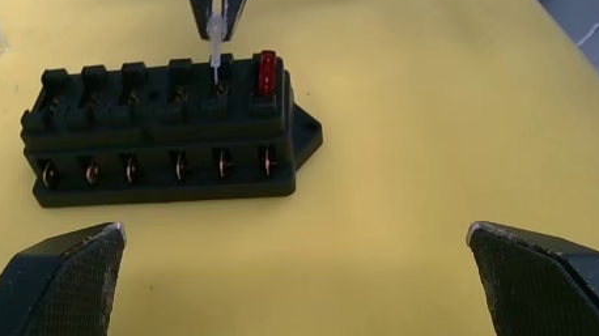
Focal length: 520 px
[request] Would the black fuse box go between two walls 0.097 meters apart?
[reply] yep
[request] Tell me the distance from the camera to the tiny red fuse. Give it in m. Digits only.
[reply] 0.160
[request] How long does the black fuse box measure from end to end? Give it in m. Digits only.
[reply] 0.098
